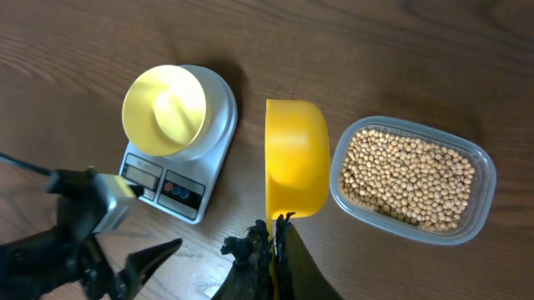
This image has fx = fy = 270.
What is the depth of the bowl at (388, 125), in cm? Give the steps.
True span ≈ 12.3 cm
Edge pixels: (394, 234), (429, 128)
Span in pixels = √((429 - 394)² + (234 - 128)²) = 112 px
Distance from the camera = focal length × true span / span in pixels = 270 × 12.3 / 112 = 29.7 cm
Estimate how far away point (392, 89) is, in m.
0.371
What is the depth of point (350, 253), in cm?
36.1
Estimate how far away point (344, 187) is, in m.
0.318
